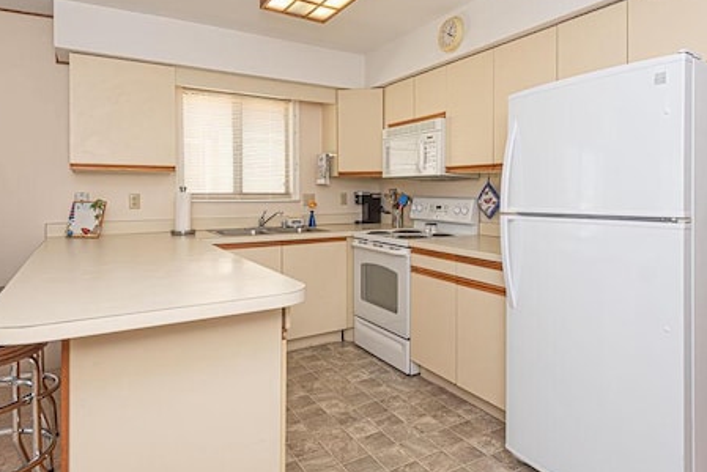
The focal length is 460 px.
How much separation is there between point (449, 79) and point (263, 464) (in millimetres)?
2533

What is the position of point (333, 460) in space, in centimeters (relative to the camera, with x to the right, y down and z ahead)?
(-8, 103, 221)

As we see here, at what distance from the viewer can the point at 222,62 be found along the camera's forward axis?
343 cm

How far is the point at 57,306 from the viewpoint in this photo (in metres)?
1.29

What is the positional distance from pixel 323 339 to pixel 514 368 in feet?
6.69

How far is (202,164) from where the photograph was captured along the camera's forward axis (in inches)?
150

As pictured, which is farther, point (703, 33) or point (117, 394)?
point (703, 33)

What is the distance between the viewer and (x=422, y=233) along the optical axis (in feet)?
11.8

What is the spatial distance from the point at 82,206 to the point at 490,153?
2.74 meters

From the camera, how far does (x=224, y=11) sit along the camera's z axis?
3.09 m

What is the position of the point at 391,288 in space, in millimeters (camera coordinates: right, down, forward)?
(279, 368, 3272)

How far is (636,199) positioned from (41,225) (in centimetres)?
355

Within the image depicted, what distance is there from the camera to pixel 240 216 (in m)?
3.96

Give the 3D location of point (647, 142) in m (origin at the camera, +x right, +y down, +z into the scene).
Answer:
(0.99, -0.32, 1.45)

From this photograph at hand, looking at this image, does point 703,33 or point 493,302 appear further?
point 493,302

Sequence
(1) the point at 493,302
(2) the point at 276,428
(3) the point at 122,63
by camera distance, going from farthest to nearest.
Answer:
(3) the point at 122,63, (1) the point at 493,302, (2) the point at 276,428

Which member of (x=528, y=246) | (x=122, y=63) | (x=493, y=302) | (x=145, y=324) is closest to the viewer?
(x=145, y=324)

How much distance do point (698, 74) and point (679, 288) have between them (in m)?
0.70

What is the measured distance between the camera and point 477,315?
8.30 ft

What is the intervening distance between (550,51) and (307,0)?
1395mm

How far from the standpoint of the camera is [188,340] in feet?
4.87

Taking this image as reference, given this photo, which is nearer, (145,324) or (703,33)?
(145,324)

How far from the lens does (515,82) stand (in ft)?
8.28
